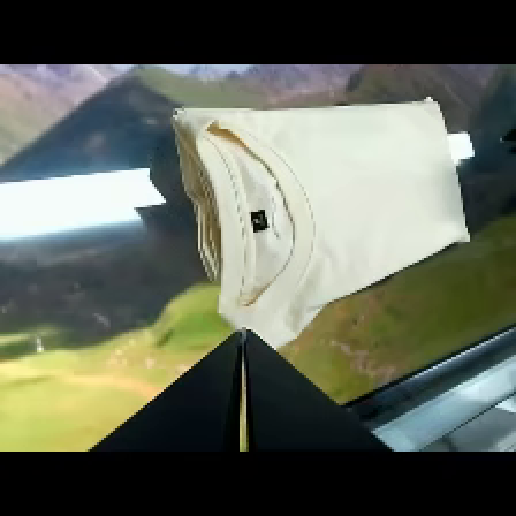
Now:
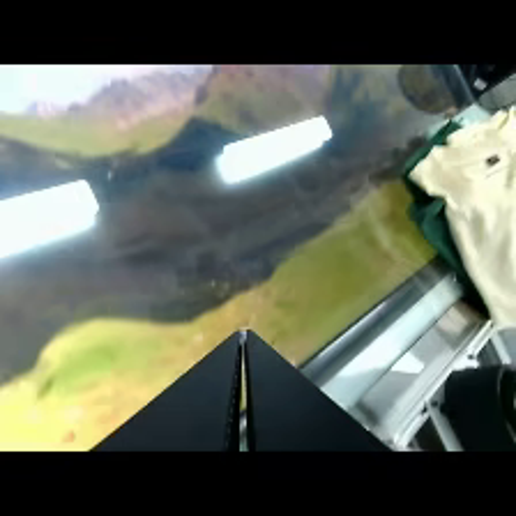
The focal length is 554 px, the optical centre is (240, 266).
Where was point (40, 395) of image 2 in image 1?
[159, 344]
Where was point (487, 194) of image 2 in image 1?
out of view
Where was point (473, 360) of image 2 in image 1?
out of view
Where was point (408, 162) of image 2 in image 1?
out of view
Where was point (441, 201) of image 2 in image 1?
out of view
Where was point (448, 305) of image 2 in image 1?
out of view
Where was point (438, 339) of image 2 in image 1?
out of view
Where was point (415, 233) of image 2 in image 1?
out of view
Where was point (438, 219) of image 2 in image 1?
out of view
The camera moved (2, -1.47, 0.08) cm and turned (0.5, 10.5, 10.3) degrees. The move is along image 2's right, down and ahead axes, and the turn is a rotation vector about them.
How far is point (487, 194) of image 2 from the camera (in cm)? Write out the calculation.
In image 1: out of view, so can't triangulate
Depth by eye ~ 79.0 cm
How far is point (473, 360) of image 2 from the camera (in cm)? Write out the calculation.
In image 1: out of view, so can't triangulate
Depth by eye ~ 77.8 cm
